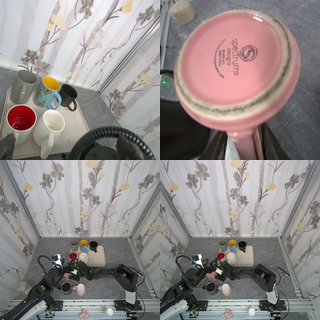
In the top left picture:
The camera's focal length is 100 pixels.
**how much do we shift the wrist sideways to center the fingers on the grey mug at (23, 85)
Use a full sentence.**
The left/right displacement of the grey mug at (23, 85) relative to the tool tip is 15 cm to the left.

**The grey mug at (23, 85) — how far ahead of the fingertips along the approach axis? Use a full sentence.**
The axial distance from the jaws to the grey mug at (23, 85) is 26 cm.

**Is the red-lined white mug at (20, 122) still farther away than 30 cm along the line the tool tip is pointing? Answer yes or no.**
no

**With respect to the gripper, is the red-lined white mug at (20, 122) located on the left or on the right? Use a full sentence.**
Relative to my fingers, the red-lined white mug at (20, 122) is on my left.

